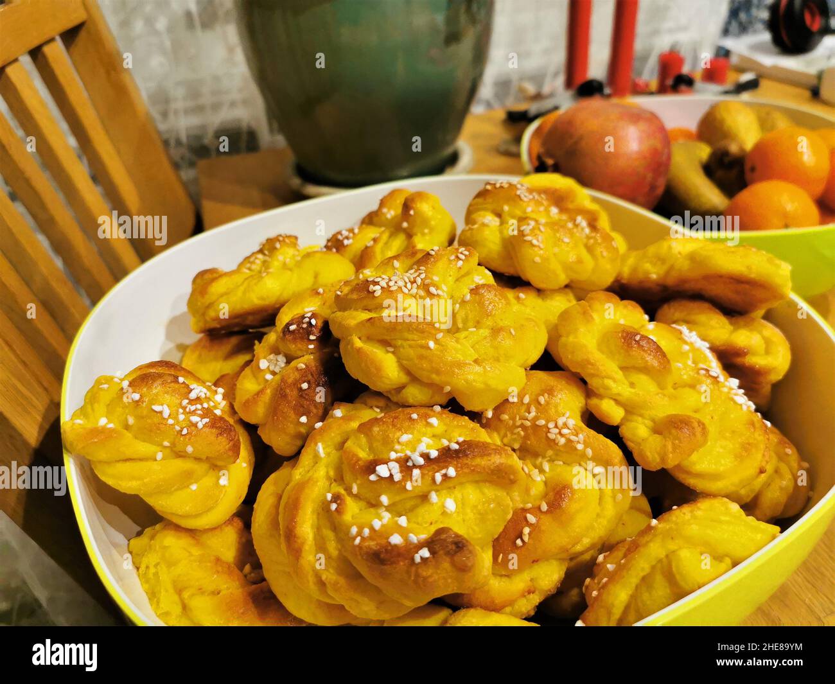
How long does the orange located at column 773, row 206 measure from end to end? The longest visible dimension of the orange located at column 773, row 206 is 7.0 centimeters.
